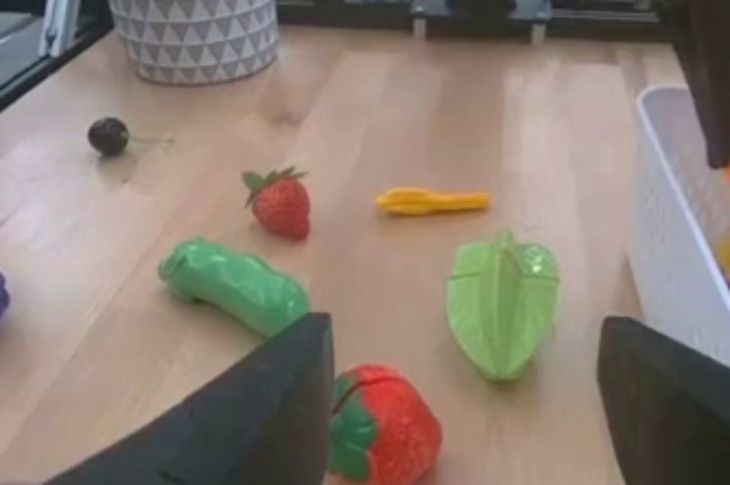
- Is the gripper's fingertip position past the green star fruit @ (x=505, y=302) after moving 8 centimetres forward?
- no
- Compared with the large strawberry @ (x=381, y=429), is the green star fruit @ (x=505, y=302) on the right or the left in the picture?
- right
- Is the small strawberry @ (x=278, y=202) located at a straight-line distance greater than 50 centimetres from the gripper's fingertips?
- no
